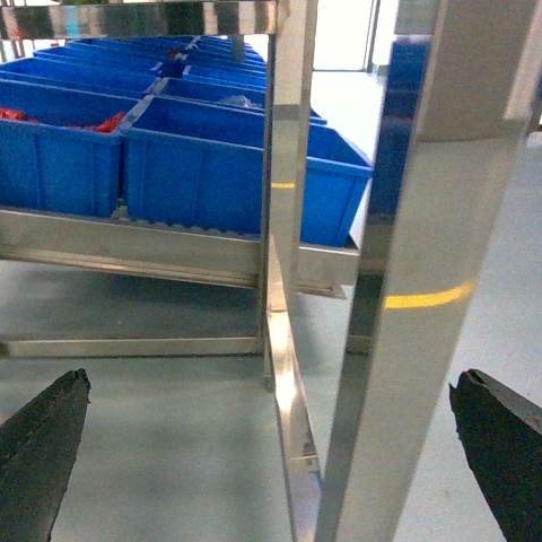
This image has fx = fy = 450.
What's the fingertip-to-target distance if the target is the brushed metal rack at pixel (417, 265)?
roughly 10.7 cm
